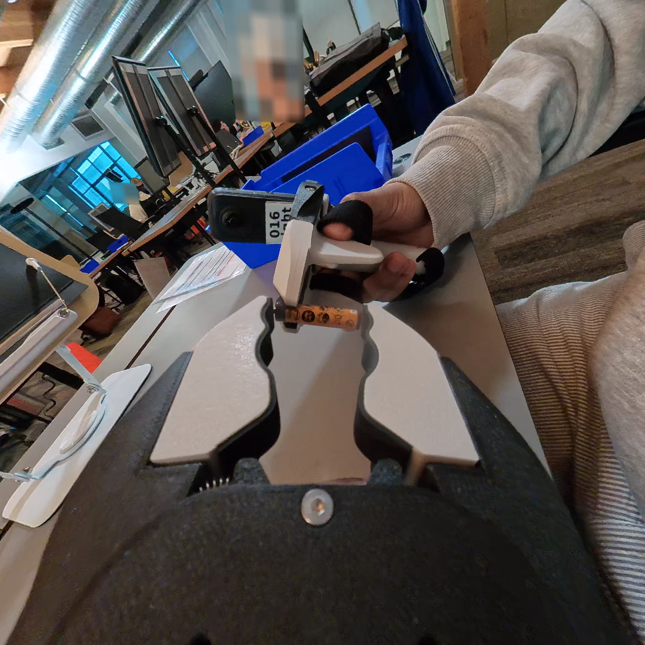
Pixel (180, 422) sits 2.8 inches from the camera.
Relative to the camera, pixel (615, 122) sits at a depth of 8.0 inches.
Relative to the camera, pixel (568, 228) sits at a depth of 43.5 inches.
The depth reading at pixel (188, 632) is 1.5 inches.
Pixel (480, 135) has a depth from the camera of 8.4 inches.
